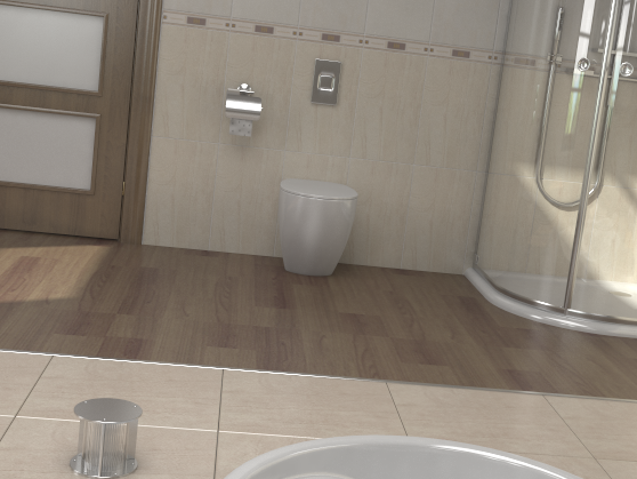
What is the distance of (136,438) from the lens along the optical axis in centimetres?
236

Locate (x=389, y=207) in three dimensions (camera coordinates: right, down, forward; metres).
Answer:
(0.34, -0.15, 4.75)

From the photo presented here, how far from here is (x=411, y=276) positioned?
468 centimetres

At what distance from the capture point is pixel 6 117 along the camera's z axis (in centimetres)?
459

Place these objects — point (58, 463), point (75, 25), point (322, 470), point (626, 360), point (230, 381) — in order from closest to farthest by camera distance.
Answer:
point (58, 463) → point (322, 470) → point (230, 381) → point (626, 360) → point (75, 25)

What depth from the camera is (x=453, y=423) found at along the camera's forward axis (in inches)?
111

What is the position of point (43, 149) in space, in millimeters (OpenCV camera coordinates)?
(-1239, -409, 4629)

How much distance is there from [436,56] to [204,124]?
1106mm

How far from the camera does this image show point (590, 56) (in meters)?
3.91

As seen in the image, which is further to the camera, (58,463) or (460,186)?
(460,186)

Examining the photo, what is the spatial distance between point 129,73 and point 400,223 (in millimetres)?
1416

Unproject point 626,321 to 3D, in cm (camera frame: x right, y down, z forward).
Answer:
(123, 33, 402)

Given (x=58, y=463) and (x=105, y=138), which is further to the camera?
(x=105, y=138)

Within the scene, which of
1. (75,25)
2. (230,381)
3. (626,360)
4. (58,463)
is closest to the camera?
(58,463)

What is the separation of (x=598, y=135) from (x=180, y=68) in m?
1.87

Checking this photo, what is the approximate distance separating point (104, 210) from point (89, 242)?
0.55ft

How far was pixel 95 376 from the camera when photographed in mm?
2894

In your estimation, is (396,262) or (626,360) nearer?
(626,360)

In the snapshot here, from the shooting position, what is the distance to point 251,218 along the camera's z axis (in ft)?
15.5

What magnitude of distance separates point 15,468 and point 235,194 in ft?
8.36

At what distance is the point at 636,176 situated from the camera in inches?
154

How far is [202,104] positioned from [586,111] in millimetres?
1718

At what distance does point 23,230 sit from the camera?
4723 millimetres
